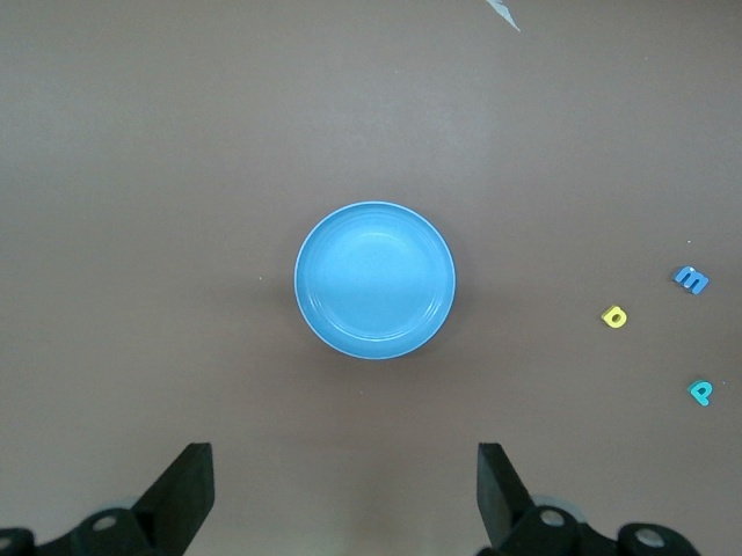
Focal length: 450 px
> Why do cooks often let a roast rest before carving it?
Resting helps the meat hold on to more of its juices when it is cut.
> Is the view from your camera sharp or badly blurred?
Fairly sharp
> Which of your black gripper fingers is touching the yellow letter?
Neither finger is touching the yellow letter; it lies on the surface away from both of them.
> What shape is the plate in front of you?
Round
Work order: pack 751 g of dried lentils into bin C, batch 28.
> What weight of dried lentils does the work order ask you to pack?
The work order asks for 751 g of dried lentils.
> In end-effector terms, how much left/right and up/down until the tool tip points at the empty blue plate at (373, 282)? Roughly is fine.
right by 9 mm and up by 28 mm
